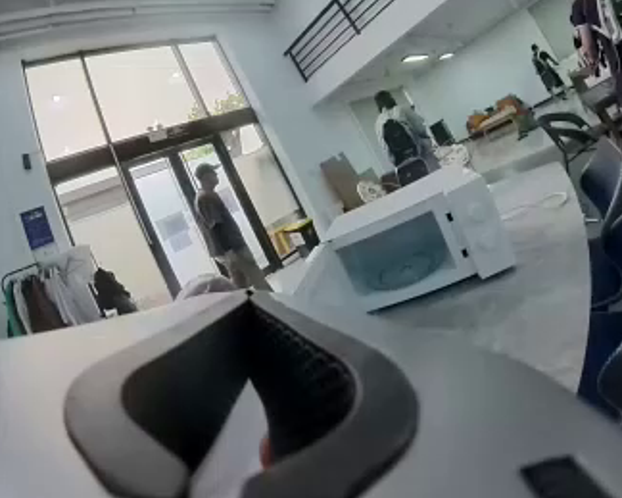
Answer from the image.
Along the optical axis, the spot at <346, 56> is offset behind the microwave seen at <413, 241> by 3.30 meters.
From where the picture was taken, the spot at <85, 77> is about 2.84 meters away.
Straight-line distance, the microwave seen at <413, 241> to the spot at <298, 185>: 3.97 meters.
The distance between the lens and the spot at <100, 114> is 3.02 meters.
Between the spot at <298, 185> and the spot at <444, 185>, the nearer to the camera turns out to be the spot at <444, 185>.
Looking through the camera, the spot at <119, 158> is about 3.22 meters away.
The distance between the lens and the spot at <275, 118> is 4.51 meters.
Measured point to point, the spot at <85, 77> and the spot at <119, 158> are 1.40 meters apart.
